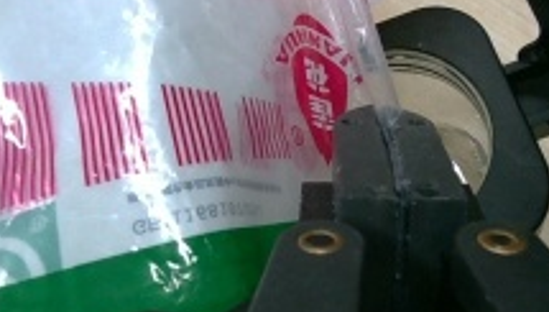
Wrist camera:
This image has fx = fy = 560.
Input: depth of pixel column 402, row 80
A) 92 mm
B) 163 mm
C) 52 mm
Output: B) 163 mm
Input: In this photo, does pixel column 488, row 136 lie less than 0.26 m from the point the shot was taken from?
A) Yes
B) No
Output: A) Yes
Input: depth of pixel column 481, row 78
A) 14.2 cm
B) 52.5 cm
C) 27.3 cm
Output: A) 14.2 cm
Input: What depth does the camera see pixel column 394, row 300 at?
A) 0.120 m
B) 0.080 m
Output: B) 0.080 m
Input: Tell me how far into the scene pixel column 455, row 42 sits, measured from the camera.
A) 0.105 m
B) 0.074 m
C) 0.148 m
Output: C) 0.148 m
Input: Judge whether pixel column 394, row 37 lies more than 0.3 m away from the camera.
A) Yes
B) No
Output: B) No
